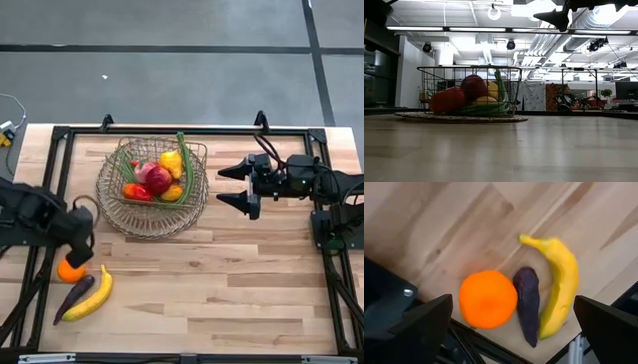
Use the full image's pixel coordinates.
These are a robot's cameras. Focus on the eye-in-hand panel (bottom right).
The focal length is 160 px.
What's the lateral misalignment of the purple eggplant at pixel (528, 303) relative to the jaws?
Right 0.030m.
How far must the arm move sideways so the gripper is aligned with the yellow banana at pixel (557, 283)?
Right 0.075m.
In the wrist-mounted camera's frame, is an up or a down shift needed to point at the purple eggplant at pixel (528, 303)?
Down.
